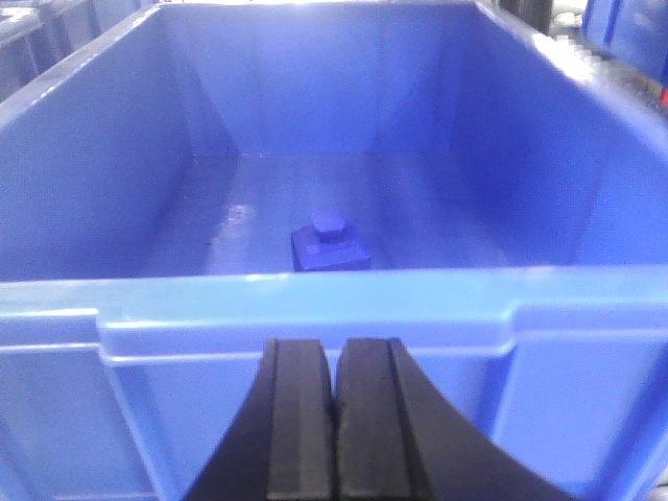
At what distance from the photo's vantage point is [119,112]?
1.364 ft

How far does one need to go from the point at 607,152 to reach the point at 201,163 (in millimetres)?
429

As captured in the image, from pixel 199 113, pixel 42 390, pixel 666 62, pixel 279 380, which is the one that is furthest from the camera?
pixel 666 62

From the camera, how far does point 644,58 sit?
837 millimetres

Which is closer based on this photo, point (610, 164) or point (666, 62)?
point (610, 164)

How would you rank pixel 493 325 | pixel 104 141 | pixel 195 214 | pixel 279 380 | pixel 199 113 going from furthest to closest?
pixel 199 113 > pixel 195 214 > pixel 104 141 > pixel 493 325 > pixel 279 380

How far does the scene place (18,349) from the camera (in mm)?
164

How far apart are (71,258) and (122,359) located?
199 mm

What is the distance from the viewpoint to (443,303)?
16.0 centimetres

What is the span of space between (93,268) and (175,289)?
22.1cm

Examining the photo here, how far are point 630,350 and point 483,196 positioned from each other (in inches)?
12.83

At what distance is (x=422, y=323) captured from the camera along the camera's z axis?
15.6 centimetres

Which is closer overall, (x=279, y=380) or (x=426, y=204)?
(x=279, y=380)

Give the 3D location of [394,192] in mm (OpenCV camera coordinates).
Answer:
(61, -42, 530)

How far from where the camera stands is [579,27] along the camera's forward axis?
1.04 m

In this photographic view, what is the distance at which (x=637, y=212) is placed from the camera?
26.1cm

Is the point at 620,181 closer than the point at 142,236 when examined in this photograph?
Yes

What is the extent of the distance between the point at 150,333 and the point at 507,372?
115 millimetres

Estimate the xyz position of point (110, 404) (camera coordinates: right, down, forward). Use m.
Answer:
(-0.081, 0.062, 0.186)

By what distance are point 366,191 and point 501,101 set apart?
157 millimetres

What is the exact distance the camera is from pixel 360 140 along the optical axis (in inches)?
23.70

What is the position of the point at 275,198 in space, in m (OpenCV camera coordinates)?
(-0.061, -0.035, 0.524)

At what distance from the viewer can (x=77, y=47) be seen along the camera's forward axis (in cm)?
63.6
